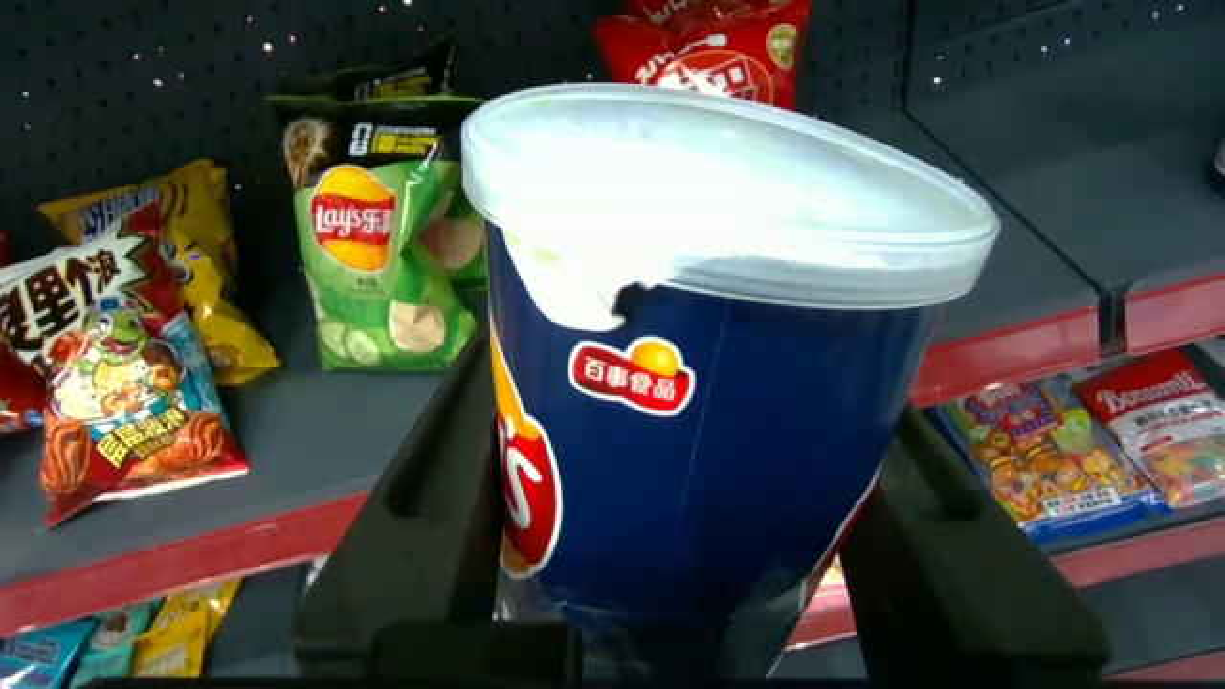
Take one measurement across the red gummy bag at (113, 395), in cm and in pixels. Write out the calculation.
Physical size ≈ 19.7 cm
Opposite edges: (64, 252), (147, 493)
Apparent size = √((147 - 64)² + (493 - 252)²) = 255 px
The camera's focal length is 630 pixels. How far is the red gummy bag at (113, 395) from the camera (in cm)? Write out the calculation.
Depth = focal length · physical size / apparent size = 630 · 19.7 / 255 = 48.7 cm
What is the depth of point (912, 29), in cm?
55.0
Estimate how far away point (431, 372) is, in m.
0.494
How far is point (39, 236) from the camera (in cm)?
59.5
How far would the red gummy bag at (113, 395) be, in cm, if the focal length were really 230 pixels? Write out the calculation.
Depth = focal length · physical size / apparent size = 230 · 19.7 / 255 = 17.8 cm
